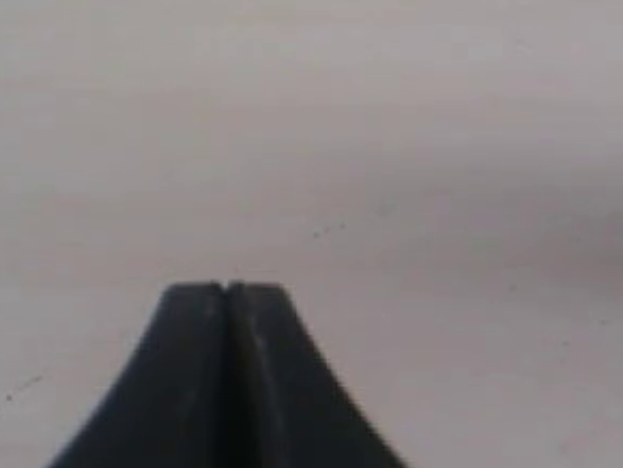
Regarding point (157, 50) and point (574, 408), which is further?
point (157, 50)

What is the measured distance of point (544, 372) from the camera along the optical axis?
0.339 meters

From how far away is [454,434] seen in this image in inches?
12.70

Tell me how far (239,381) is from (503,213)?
301 millimetres

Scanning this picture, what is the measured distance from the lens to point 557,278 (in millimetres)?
366

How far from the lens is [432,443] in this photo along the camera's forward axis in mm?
321

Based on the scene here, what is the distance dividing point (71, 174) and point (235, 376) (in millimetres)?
321

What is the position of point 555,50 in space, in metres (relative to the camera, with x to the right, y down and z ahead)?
(0.106, -0.080, 0.463)

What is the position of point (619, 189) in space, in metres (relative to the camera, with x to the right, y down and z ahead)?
(0.111, -0.017, 0.398)

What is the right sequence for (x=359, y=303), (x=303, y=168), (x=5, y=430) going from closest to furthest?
(x=5, y=430) < (x=359, y=303) < (x=303, y=168)

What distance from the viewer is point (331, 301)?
35.9 cm

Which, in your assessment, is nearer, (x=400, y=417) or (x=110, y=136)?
(x=400, y=417)

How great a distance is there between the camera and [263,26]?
47.9cm

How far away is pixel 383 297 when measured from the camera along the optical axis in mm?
360

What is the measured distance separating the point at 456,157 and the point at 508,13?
0.355 feet

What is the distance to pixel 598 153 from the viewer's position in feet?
1.354

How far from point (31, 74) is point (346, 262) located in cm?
17.7

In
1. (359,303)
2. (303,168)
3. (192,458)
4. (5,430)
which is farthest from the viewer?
(303,168)

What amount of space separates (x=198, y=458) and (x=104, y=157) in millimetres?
339

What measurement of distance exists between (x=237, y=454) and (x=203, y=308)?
0.055 ft

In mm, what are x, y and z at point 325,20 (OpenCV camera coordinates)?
(7, -98, 483)

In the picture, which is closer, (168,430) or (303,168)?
(168,430)

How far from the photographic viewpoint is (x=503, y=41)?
469 millimetres
